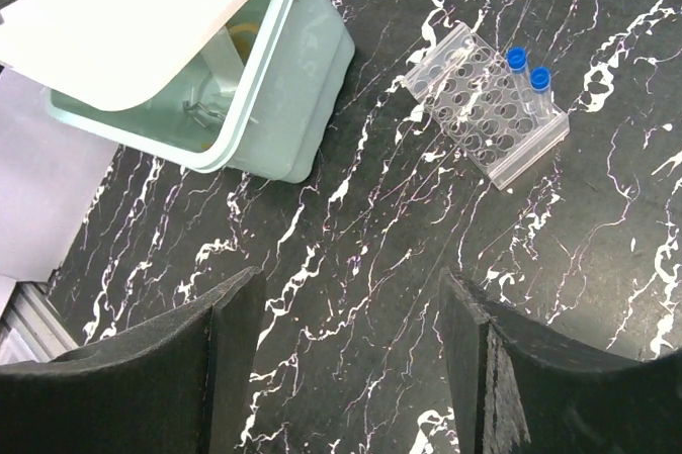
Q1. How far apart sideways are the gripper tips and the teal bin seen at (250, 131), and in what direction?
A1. The TCP must translate sideways to align with the teal bin, by 88 millimetres to the left.

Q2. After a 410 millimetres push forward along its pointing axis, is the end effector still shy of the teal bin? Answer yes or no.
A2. No

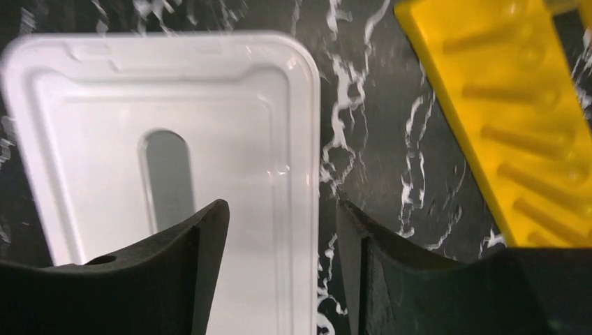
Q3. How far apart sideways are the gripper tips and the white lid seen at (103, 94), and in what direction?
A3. The TCP must translate sideways to align with the white lid, by 123 millimetres to the left.

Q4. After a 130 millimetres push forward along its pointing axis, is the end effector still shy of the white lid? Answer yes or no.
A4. No

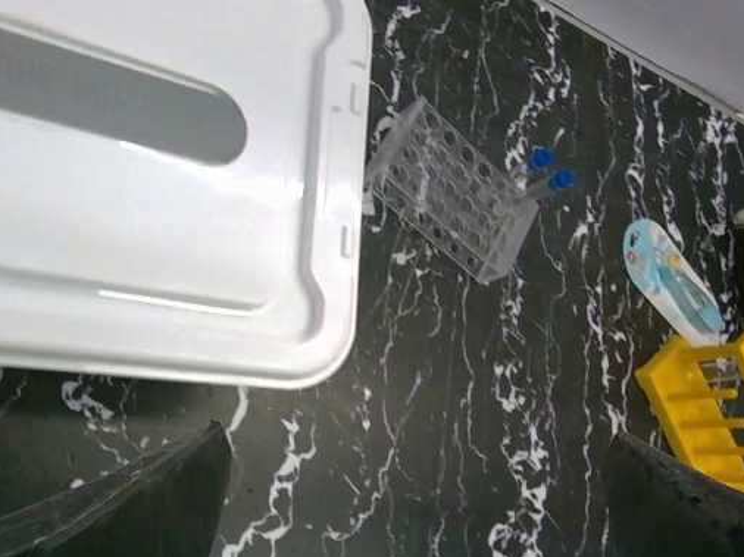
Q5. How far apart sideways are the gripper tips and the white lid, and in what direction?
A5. The TCP must translate sideways to align with the white lid, by 133 millimetres to the left.

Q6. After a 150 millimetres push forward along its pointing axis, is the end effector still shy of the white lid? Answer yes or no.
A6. No

